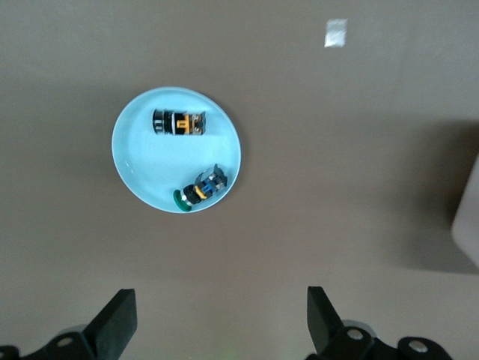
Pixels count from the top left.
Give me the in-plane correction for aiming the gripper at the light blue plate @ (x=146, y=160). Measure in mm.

Left by 134 millimeters / up by 72 millimeters

